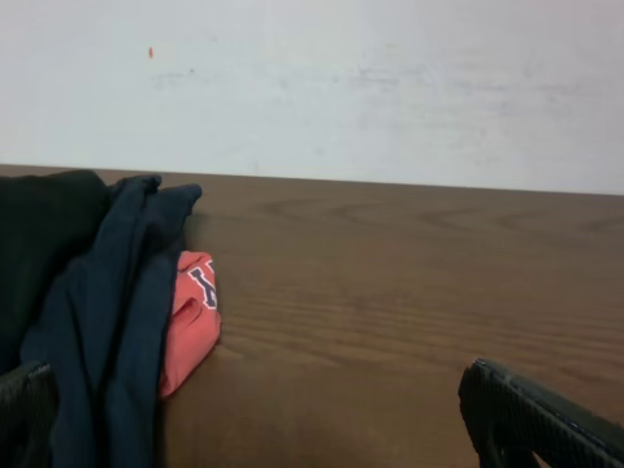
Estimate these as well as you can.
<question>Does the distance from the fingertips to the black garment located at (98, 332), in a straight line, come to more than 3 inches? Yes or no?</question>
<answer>Yes</answer>
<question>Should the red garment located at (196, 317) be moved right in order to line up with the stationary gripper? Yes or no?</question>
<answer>Yes</answer>
